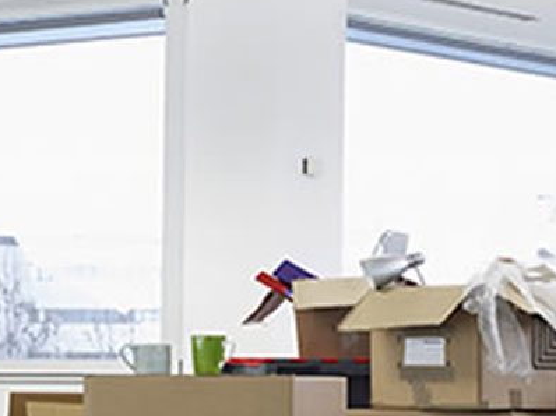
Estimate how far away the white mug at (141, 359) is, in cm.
449.2
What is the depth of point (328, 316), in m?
5.910
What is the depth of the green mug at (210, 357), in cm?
452.7
